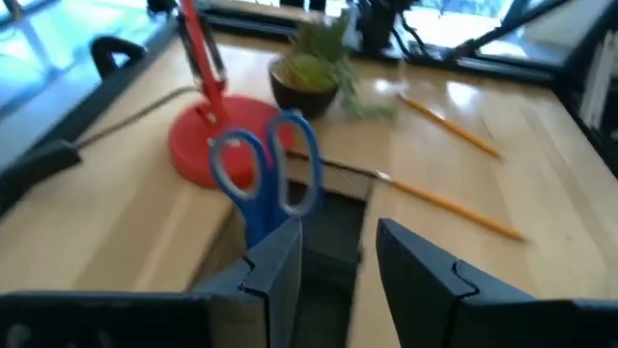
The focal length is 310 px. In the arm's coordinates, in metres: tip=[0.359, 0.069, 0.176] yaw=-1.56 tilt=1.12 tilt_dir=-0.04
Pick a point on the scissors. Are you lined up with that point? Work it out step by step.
Scissors: at (262, 174)
Where the gripper would land, going straight down: below the picture
Offset right in the picture ≈ -0.037 m
Offset up in the picture ≈ 0.083 m
Picture right, in the arm's axes = (cos(yaw), sin(yaw)) = (cos(-1.56), sin(-1.56)) = (0.011, -1.000)
Picture up, in the arm's axes = (-sin(yaw), cos(yaw)) = (1.000, 0.011)
Move = offset right * picture right + offset up * picture up = -0.037 * (0.011, -1.000) + 0.083 * (1.000, 0.011) = (0.083, 0.038) m
Goal = tip + move = (0.359, 0.069) + (0.083, 0.038) = (0.442, 0.107) m
Distance to move = sqrt(0.083^2 + 0.038^2) = 0.091 m
Lined up (within 0.02 m)? 0.091 >= 0.02, so no
